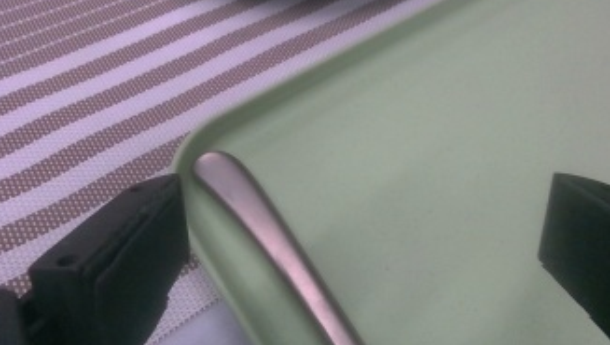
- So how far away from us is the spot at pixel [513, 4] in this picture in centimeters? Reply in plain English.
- The z-distance from the camera to the spot at pixel [513, 4] is 21.7 cm.
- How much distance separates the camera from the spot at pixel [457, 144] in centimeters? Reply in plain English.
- The range from the camera to the spot at pixel [457, 144] is 17.1 cm.
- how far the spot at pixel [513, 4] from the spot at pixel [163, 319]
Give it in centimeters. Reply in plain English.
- The Euclidean distance from the spot at pixel [513, 4] to the spot at pixel [163, 319] measures 23.1 cm.
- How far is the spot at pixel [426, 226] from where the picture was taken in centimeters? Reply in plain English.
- The spot at pixel [426, 226] lies at roughly 15.2 cm from the camera.
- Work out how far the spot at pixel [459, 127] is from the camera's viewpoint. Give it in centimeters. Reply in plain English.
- In camera coordinates, the spot at pixel [459, 127] has a depth of 17.5 cm.
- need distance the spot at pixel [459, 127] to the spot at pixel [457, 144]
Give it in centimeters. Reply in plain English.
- The distance separating the spot at pixel [459, 127] and the spot at pixel [457, 144] is roughly 0.9 cm.
